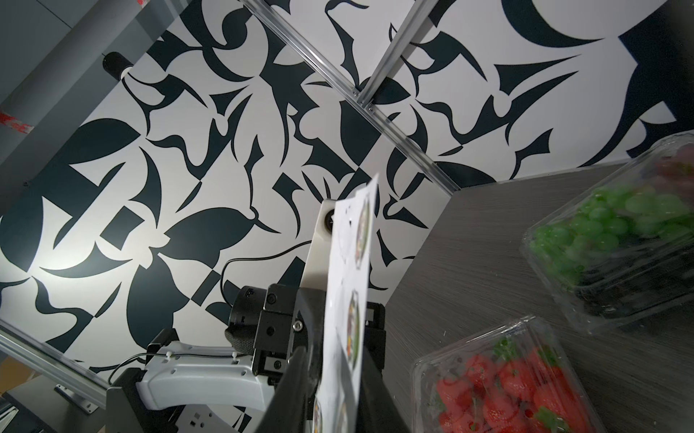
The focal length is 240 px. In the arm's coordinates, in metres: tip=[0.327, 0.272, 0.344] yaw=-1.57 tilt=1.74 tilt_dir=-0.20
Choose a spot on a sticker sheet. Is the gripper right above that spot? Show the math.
Sticker sheet: pixel (360, 211)
Going straight down, the gripper lands: below the picture
Error right in the picture ≈ 0.047 m
Error up in the picture ≈ -0.004 m
Picture right, in the arm's axes = (cos(yaw), sin(yaw)) = (cos(-1.57), sin(-1.57)) = (0.001, -1.000)
Picture up, in the arm's axes = (-sin(yaw), cos(yaw)) = (1.000, 0.001)
Move = error right × picture right + error up × picture up = 0.047 × (0.001, -1.000) + (-0.004) × (1.000, 0.001) = (-0.004, -0.047) m
Target = tip + move = (0.327, 0.272) + (-0.004, -0.047) = (0.323, 0.225) m
Distance to move = √((-0.004)² + (-0.047)²) = 0.047 m
Lined up (within 0.02 m)? 0.047 ≥ 0.02, so no
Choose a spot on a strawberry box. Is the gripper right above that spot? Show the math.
Strawberry box: pixel (500, 382)
Going straight down, the gripper lands: below the picture
Error right in the picture ≈ -0.006 m
Error up in the picture ≈ 0.172 m
Picture right, in the arm's axes = (cos(yaw), sin(yaw)) = (cos(-1.57), sin(-1.57)) = (0.001, -1.000)
Picture up, in the arm's axes = (-sin(yaw), cos(yaw)) = (1.000, 0.001)
Move = error right × picture right + error up × picture up = -0.006 × (0.001, -1.000) + 0.172 × (1.000, 0.001) = (0.172, 0.006) m
Target = tip + move = (0.327, 0.272) + (0.172, 0.006) = (0.499, 0.278) m
Distance to move = √(0.172² + 0.006²) = 0.172 m
Lined up (within 0.02 m)? 0.172 ≥ 0.02, so no
